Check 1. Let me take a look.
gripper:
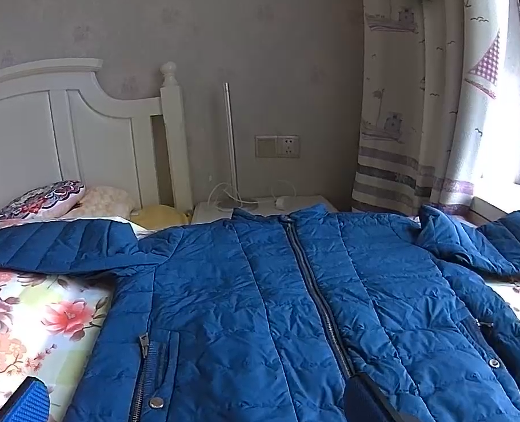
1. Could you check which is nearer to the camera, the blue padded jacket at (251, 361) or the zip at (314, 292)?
the blue padded jacket
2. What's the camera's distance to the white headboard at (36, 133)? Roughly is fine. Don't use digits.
forty-seven inches
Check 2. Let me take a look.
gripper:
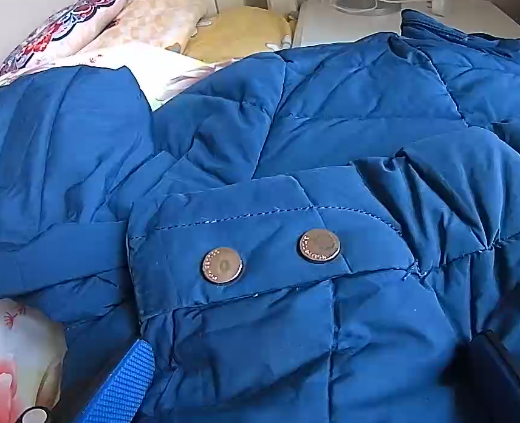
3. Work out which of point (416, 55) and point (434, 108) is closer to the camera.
point (434, 108)
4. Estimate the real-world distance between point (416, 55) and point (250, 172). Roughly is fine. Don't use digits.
five inches
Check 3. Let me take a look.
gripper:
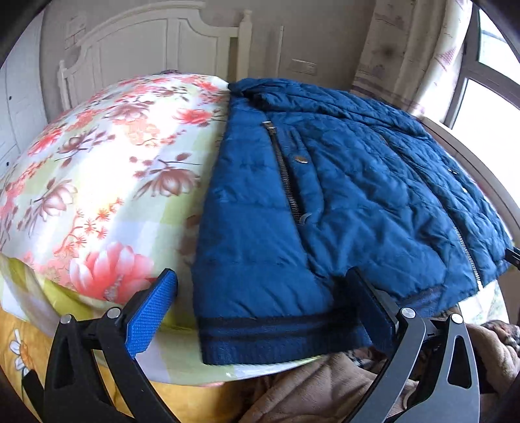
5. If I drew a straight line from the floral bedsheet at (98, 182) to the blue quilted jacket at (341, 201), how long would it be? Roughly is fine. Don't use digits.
nine inches
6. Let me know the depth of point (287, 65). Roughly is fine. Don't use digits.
thirty-nine inches
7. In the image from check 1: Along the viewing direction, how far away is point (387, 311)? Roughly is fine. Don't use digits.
fifteen inches
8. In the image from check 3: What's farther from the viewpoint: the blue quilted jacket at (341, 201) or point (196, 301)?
the blue quilted jacket at (341, 201)
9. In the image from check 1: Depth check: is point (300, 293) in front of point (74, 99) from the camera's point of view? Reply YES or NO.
YES
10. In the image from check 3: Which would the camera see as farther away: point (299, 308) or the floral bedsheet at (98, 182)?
the floral bedsheet at (98, 182)
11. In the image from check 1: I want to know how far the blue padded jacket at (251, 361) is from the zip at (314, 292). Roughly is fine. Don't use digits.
six inches
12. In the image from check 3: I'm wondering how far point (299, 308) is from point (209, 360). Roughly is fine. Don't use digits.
two inches
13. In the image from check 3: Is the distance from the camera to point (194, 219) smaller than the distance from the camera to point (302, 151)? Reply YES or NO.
YES
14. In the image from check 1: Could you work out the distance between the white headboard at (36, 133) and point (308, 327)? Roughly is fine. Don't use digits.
fifty-three inches
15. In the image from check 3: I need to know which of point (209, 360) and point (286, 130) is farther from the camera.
point (286, 130)
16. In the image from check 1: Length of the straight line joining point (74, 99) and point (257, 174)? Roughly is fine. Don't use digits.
thirty inches
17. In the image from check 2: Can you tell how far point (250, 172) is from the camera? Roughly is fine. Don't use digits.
seven inches
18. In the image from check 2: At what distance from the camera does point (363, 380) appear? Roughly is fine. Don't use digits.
three inches
